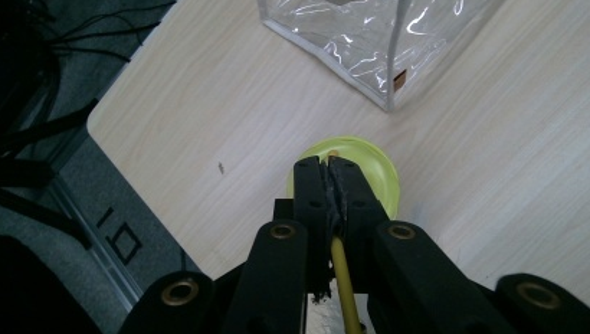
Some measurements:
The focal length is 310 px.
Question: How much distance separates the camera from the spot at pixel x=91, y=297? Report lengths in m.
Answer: Around 1.253 metres.

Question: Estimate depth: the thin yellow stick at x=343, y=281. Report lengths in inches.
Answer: Around 3.0 inches.

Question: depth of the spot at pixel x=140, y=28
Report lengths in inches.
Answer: Around 50.9 inches.

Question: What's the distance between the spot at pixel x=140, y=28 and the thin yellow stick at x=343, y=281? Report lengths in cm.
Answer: Around 150.7 centimetres.

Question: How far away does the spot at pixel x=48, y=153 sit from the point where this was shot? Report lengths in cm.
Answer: Around 136.1 centimetres.

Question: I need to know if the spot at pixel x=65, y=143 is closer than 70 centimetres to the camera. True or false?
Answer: False.

